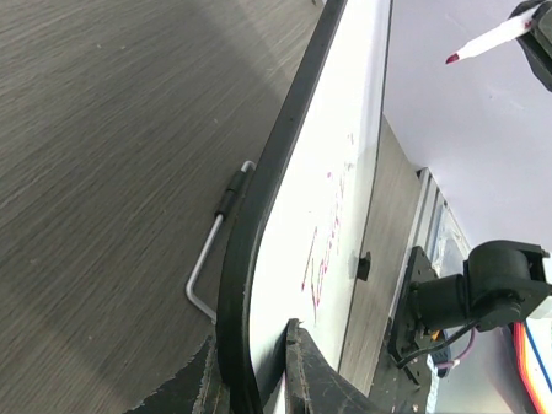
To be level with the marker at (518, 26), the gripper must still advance 18.1 centimeters.
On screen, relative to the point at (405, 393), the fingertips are higher.
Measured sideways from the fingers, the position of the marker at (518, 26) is 13.8 centimeters to the right.
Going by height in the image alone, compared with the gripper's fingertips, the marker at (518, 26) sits higher.
